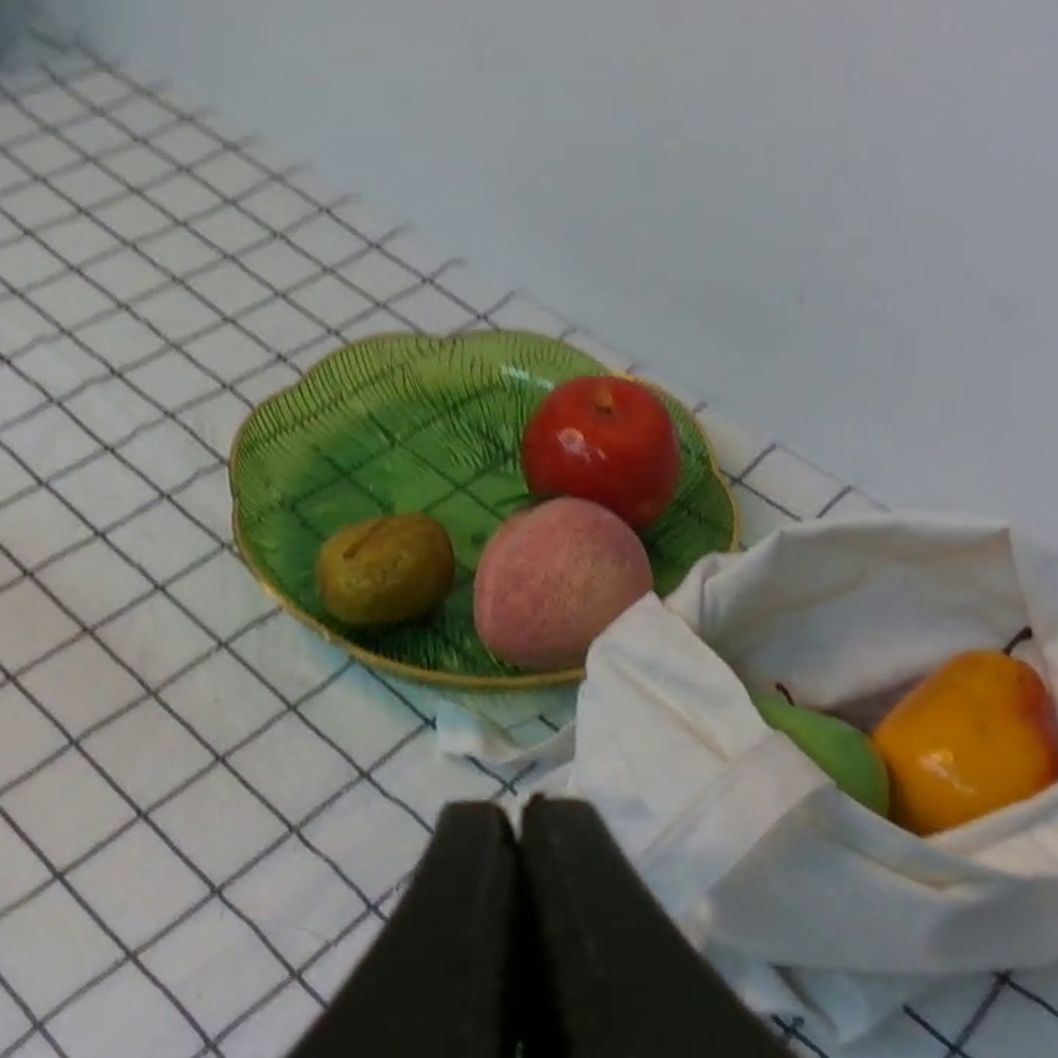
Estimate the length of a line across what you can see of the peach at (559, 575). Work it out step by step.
Actual size ≈ 8.0 cm
Edges: (490, 649), (615, 516)
Size in pixels = √((615 - 490)² + (649 - 516)²) = 183 px
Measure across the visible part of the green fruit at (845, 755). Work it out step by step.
Actual size ≈ 5.6 cm
Edges: (776, 692), (889, 795)
Size in pixels = √((889 - 776)² + (795 - 692)²) = 153 px
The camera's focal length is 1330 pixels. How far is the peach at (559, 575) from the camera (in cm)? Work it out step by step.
Distance from the camera = focal length · actual size / size in pixels = 1330 · 8.0 / 183 = 58.1 cm
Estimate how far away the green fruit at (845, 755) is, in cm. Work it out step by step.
Distance from the camera = focal length · actual size / size in pixels = 1330 · 5.6 / 153 = 48.7 cm
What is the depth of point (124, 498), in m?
0.684
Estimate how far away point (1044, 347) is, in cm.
61.6
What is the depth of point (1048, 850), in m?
0.458
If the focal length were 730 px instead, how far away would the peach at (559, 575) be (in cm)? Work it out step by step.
Distance from the camera = focal length · actual size / size in pixels = 730 · 8.0 / 183 = 31.9 cm
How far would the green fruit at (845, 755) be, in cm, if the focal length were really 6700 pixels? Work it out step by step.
Distance from the camera = focal length · actual size / size in pixels = 6700 · 5.6 / 153 = 245.2 cm
